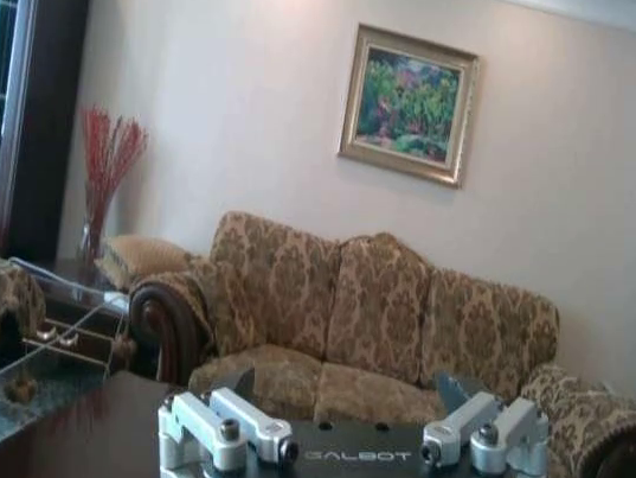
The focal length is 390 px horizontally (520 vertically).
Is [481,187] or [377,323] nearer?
[377,323]

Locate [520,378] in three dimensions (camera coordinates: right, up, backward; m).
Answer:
(1.110, -0.574, -2.054)

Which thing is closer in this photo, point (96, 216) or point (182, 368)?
point (182, 368)

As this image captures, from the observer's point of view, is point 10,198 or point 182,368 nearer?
point 182,368

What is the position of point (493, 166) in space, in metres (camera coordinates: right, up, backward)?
(1.129, 0.348, -2.443)

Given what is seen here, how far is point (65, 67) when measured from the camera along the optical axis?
246.6 cm

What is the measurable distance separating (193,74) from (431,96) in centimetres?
155.9

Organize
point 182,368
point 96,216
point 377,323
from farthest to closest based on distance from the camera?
point 96,216 → point 377,323 → point 182,368

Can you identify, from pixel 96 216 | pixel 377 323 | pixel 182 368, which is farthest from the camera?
pixel 96 216

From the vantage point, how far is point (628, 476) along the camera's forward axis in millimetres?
1501

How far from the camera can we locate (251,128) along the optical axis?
8.332 ft

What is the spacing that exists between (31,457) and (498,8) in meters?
2.805

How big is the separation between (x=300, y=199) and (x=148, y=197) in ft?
3.318

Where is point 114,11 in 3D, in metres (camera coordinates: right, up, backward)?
(-1.357, 1.137, -2.603)

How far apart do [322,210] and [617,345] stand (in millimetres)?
1992

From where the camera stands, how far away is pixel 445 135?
2460mm

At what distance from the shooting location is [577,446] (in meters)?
1.533

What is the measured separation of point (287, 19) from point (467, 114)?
4.106ft

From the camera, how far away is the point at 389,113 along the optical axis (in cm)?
248.1

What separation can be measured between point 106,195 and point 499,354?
8.029 ft

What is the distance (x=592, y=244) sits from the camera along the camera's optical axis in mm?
2395

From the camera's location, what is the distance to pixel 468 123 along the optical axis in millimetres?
2446

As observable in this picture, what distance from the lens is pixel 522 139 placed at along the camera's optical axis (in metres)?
2.432
